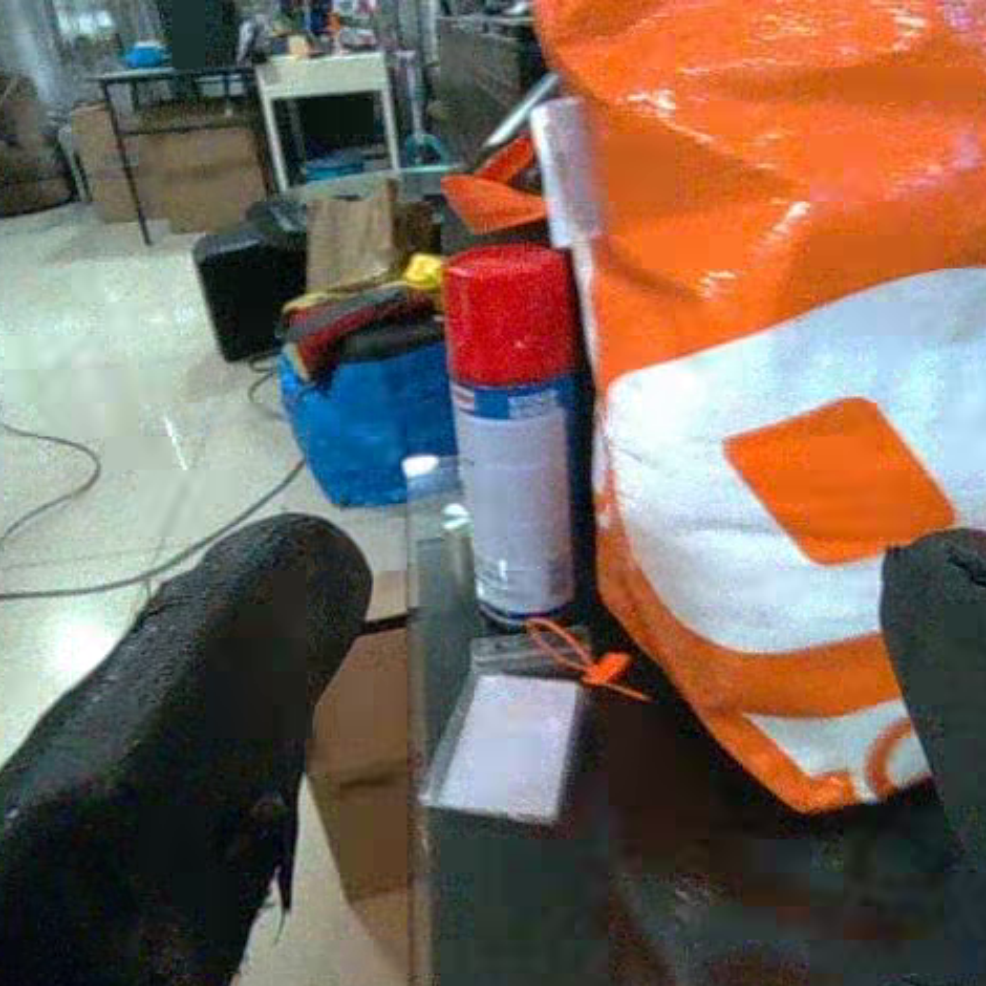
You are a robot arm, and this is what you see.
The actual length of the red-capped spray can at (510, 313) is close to 7 inches.
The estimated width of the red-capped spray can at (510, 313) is 2 inches.
